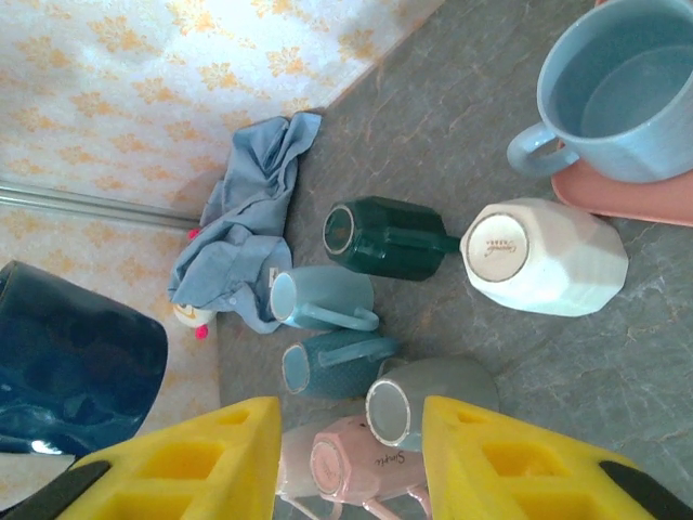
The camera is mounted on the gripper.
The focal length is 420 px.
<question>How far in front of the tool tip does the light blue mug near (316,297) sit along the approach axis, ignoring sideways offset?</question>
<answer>33.5 centimeters</answer>
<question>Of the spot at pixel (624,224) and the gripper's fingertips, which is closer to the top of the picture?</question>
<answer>the spot at pixel (624,224)</answer>
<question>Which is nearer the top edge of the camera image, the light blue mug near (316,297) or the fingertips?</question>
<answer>the light blue mug near (316,297)</answer>
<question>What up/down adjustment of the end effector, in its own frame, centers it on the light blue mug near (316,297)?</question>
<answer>17.4 centimeters down</answer>
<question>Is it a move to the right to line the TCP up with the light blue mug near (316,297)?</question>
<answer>no</answer>
